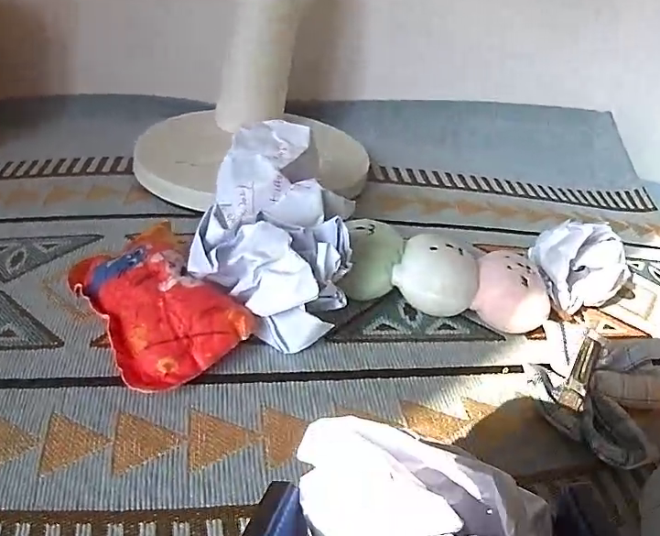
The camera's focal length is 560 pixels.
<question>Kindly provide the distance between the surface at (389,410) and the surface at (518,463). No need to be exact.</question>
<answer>0.05 m.</answer>
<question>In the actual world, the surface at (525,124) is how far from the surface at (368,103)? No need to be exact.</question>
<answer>0.14 m.</answer>
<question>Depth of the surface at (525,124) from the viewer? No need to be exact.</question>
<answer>0.48 m.</answer>
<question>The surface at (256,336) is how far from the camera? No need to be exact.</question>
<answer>0.24 m.</answer>
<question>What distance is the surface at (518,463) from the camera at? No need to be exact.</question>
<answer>0.19 m.</answer>
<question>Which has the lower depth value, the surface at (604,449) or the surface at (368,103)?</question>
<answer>The surface at (604,449).</answer>
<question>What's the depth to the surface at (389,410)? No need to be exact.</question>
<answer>0.21 m.</answer>
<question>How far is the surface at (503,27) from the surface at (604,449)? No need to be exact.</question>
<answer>0.38 m.</answer>
